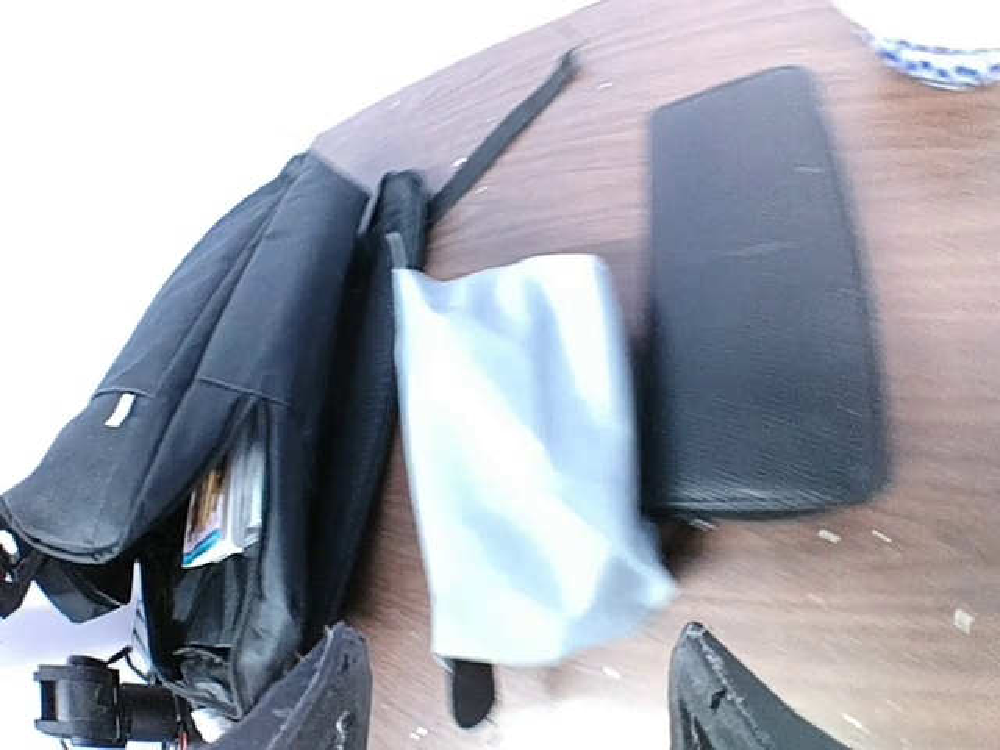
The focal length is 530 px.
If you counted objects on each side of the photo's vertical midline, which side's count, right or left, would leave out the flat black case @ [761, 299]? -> left
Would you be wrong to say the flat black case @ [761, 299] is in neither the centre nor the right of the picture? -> yes
